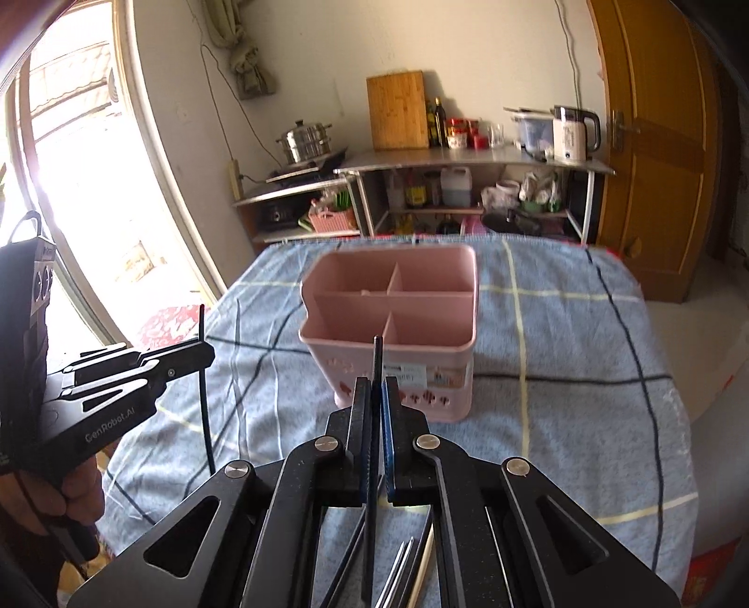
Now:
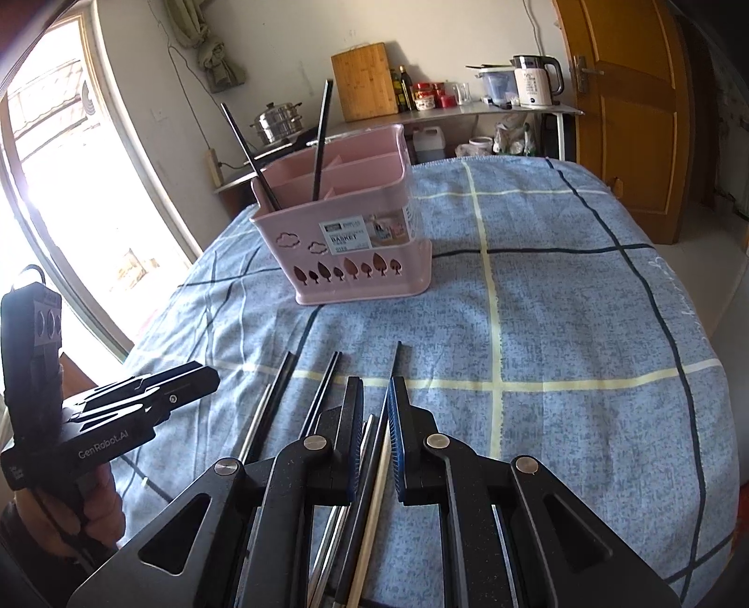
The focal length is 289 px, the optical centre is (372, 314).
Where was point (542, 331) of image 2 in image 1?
[561, 476]
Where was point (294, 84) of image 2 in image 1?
[325, 102]
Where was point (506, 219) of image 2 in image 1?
[546, 336]
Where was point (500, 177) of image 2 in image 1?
[541, 269]
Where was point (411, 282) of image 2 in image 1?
[455, 413]
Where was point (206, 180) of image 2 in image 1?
[226, 191]
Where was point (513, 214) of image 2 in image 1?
[553, 329]
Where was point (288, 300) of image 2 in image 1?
[326, 400]
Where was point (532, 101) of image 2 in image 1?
[566, 155]
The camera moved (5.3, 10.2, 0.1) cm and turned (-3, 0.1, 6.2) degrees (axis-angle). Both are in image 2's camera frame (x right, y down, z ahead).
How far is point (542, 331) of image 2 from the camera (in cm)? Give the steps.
Match in image 1: (561, 476)
Lens distortion: too large to triangulate
Depth by eye: about 19.3 cm
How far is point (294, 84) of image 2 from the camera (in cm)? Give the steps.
Match in image 1: (325, 102)
Lens distortion: too large to triangulate
Depth by eye: about 125.0 cm
